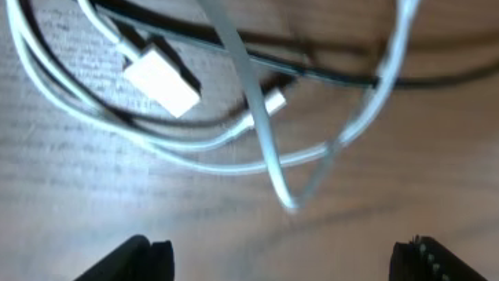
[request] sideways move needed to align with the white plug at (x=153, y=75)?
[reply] 43mm left
